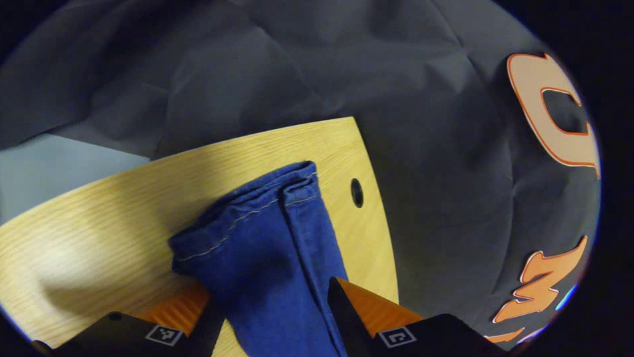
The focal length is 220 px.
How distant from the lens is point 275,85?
492mm

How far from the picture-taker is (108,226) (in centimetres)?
8.3

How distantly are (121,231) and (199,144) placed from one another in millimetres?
602

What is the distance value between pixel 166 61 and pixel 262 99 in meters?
0.29

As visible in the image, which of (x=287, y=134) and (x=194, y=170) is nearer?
(x=194, y=170)

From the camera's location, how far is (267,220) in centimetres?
19.2

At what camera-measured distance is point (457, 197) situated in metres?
0.44

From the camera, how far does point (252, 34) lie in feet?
1.23

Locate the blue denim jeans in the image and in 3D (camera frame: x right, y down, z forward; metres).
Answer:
(268, 267), at (-0.041, 0.090, 0.171)

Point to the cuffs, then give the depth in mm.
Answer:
(254, 203), 183 mm

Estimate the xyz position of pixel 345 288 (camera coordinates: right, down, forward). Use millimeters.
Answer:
(22, 83, 126)

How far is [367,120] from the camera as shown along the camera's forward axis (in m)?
0.52

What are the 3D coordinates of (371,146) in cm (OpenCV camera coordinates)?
(14.2, -9.5, 53.7)

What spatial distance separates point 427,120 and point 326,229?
0.38m

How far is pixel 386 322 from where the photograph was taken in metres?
0.08

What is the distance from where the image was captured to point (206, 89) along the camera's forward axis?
0.47 metres

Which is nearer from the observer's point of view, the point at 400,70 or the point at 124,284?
the point at 124,284

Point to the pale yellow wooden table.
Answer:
(87, 241)

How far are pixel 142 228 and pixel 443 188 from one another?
0.56 meters
